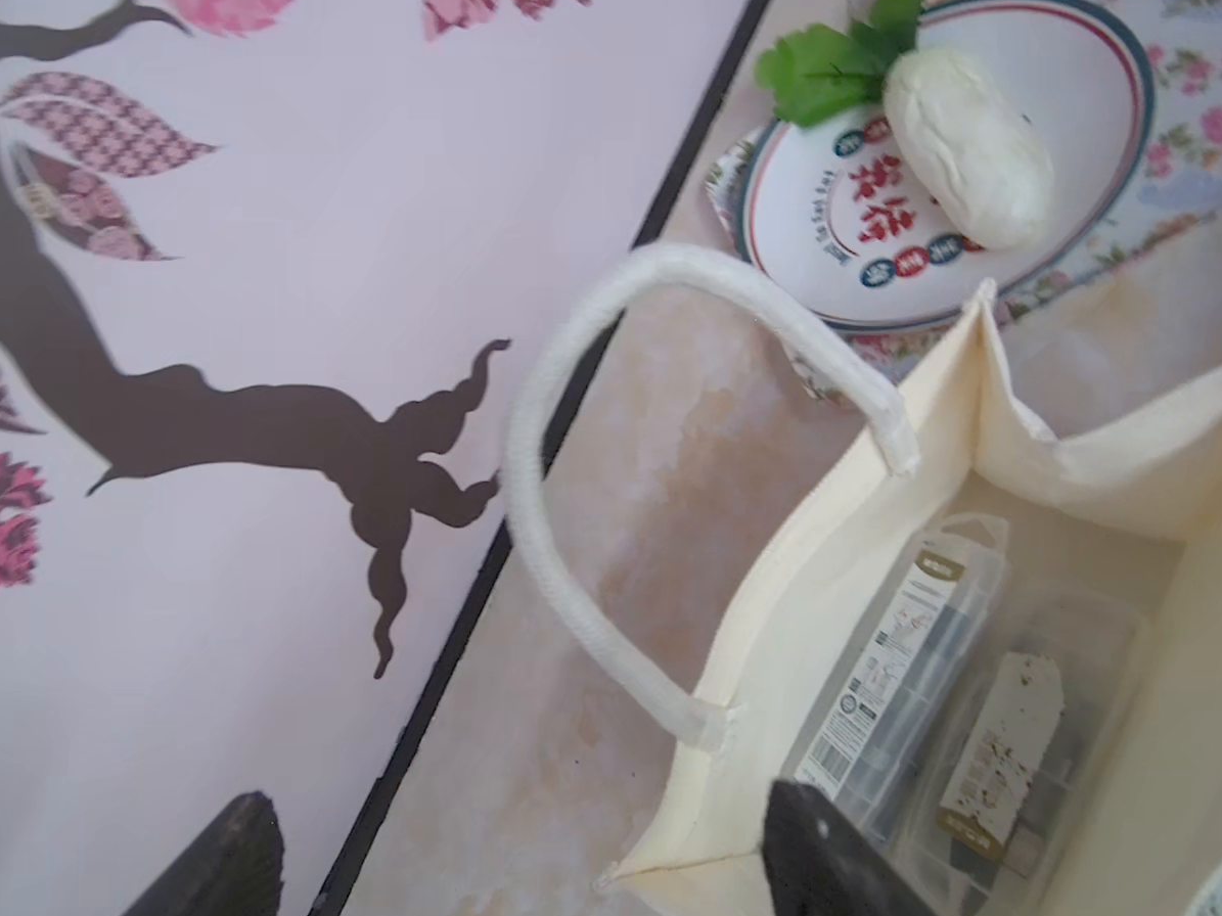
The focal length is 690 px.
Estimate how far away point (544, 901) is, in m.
0.391
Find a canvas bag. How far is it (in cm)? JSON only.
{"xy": [1203, 470], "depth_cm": 21.7}
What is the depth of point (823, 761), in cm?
29.4
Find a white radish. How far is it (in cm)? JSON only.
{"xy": [970, 147], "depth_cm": 33.4}
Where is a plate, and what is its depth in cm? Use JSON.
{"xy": [842, 224], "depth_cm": 41.1}
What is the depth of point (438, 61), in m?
0.432
